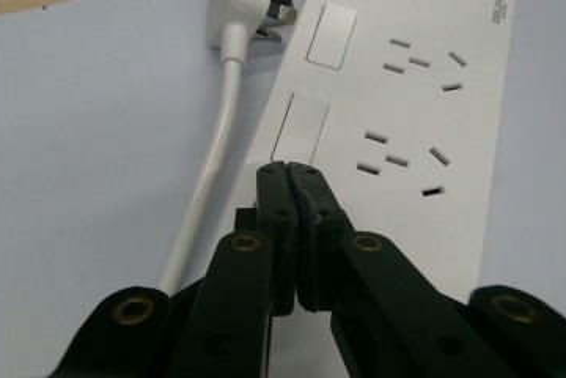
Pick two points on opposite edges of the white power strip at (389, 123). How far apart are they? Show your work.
Physical size ~ 8.4 cm
Edge pixels: (272, 91), (495, 152)
Size in the image = sqrt((495 - 272)**2 + (152 - 91)**2) = 231 px
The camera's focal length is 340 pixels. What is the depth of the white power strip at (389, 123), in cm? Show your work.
Distance from the camera = focal length * physical size / size in the image = 340 * 8.4 / 231 = 12.4 cm
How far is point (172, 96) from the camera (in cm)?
15.2
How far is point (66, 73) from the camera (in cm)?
15.3
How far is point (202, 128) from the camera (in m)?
0.148
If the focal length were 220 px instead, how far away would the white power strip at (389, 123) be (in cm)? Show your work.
Distance from the camera = focal length * physical size / size in the image = 220 * 8.4 / 231 = 8.0 cm
